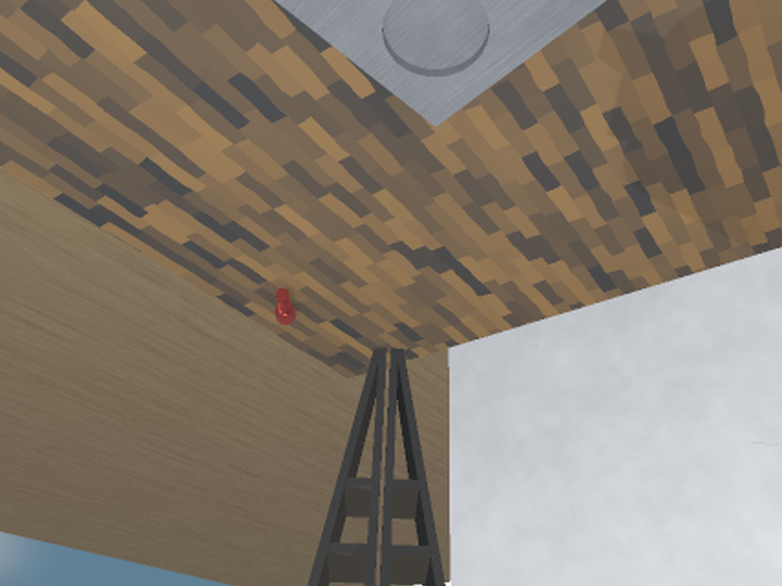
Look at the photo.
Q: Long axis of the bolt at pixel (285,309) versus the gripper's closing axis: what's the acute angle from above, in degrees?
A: 89
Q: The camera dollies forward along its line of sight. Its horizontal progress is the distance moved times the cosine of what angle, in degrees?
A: 34
